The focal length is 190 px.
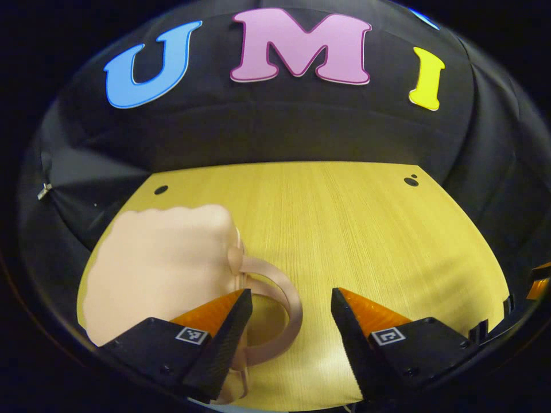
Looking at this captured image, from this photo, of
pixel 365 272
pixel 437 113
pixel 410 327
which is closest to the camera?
pixel 410 327

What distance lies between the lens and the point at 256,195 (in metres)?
0.489

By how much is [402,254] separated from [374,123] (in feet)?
1.440

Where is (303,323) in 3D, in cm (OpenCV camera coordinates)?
(3.6, 19.8, 22.3)

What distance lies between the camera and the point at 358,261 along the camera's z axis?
30.6cm

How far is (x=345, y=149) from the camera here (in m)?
0.551

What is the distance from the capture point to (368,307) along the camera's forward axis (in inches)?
3.79

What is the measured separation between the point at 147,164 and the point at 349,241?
2.461 ft

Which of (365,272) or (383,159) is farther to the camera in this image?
(383,159)

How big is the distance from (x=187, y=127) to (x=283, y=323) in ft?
1.949

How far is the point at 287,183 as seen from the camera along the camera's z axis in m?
0.525

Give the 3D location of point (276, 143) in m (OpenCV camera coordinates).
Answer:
(0.000, -0.219, 0.539)

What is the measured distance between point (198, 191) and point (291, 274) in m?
0.392

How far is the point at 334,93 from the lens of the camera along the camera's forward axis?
0.394 metres

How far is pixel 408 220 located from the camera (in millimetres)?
371

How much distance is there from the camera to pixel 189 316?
8.6 cm

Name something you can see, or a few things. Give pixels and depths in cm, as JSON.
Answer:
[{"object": "wooden table", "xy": [373, 230], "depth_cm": 36.3}]

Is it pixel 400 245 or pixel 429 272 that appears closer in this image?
pixel 429 272
